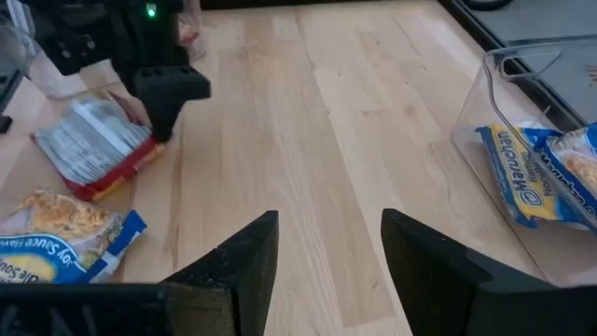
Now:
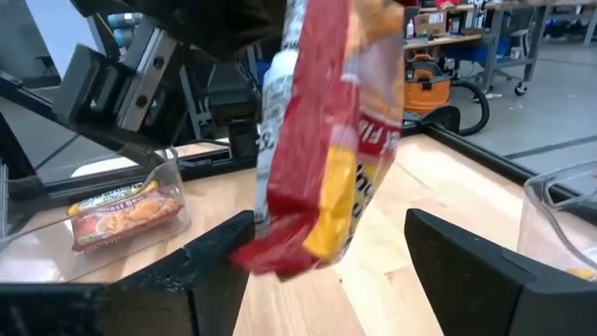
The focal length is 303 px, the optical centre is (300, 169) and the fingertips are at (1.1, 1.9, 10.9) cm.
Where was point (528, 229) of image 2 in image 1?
[473, 89]
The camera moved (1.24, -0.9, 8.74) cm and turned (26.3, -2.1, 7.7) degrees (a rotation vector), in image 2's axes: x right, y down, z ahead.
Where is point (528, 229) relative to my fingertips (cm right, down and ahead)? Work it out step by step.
Same point in image 1: (473, 89)
Lens distortion: small
Without the rotation = (473, 89) rotated by (-26.3, 2.1, -7.7) degrees = (480, 207)
Disparity in x = 480 − 528 = -48 px
Pixels from centre = 480 − 300 = 180 px
Depth = (focal length × move right − pixels from centre × move ahead) ÷ disparity = (303 × 1.24 − 180 × 8.74) ÷ (-48) = (375.72 − 1573.2) ÷ (-48) = -1197.48 ÷ (-48) = 24.9 cm
Right of the camera ≈ 19.0 cm
Down from the camera ≈ 5.0 cm
Offset = (right, down, depth) − fingertips = (19.0, 5.0, 24.9) − (1.1, 1.9, 10.9) = (17.9, 3.1, 14.0) cm
Between the fingers? no
